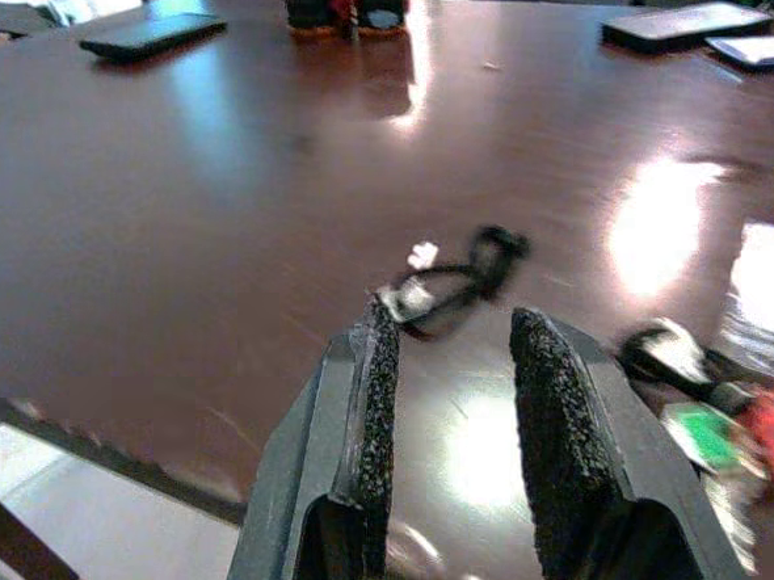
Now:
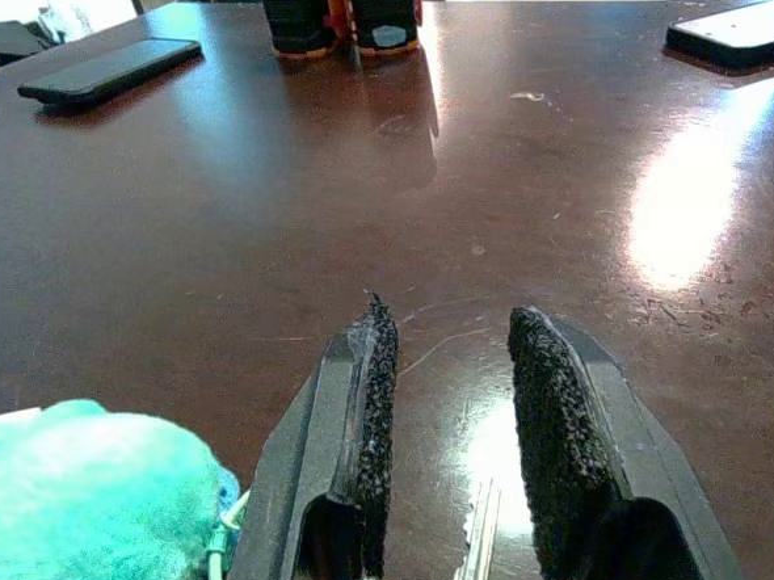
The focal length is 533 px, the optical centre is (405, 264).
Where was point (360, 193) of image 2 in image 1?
[354, 120]
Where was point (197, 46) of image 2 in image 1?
[223, 20]
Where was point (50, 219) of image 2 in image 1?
[123, 130]
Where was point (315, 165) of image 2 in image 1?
[321, 104]
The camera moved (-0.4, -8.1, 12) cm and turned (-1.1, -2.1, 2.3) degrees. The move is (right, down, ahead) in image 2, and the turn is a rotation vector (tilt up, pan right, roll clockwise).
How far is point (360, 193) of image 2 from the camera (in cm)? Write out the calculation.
In image 1: (354, 120)
Lens distortion: small
With the camera's turn undone = (354, 120) rotated by (1.1, 2.1, -2.3) degrees = (367, 111)
Disparity in y = 111 - 193 = -82 px
Pixels from centre = 111 - 264 = -153 px
Depth = (focal length × move down - pixels from centre × move ahead) / disparity = (533 × (-8.1) - (-153) × 12) / (-82) = (-4317.3 - (-1836)) / (-82) = -2481.3 / (-82) = 30.3 cm
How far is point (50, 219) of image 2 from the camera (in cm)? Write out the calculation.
In image 1: (123, 130)
Lens distortion: small
With the camera's turn undone = (123, 130) rotated by (1.1, 2.1, -2.3) degrees = (141, 133)
Disparity in x = 141 - 50 = 91 px
Pixels from centre = 141 - 405 = -264 px
Depth = (focal length × move right - pixels from centre × move ahead) / disparity = (533 × (-0.4) - (-264) × 12) / 91 = (-213.2 - (-3168)) / 91 = 2954.8 / 91 = 32.5 cm
